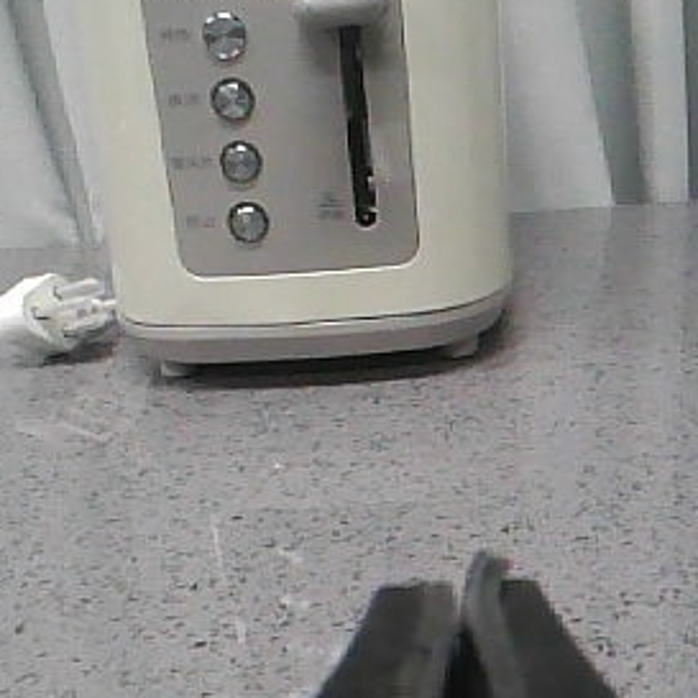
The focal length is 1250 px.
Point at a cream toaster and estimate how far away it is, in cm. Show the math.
Pixel: (290, 103)
Edges: (89, 111), (500, 89)
Span in pixels = √((500 − 89)² + (111 − 89)²) = 412 px
True span ≈ 13.9 cm
Depth = focal length × true span ÷ span in pixels = 1250 × 13.9 ÷ 412 = 42.2 cm
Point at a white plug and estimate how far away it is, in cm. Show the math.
Pixel: (44, 313)
Edges: (53, 274), (53, 351)
Span in pixels = 351 − 274 = 77 px
True span ≈ 3.1 cm
Depth = focal length × true span ÷ span in pixels = 1250 × 3.1 ÷ 77 = 50.3 cm
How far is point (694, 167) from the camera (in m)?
0.712
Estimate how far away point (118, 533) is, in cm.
35.5
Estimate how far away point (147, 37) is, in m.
0.404
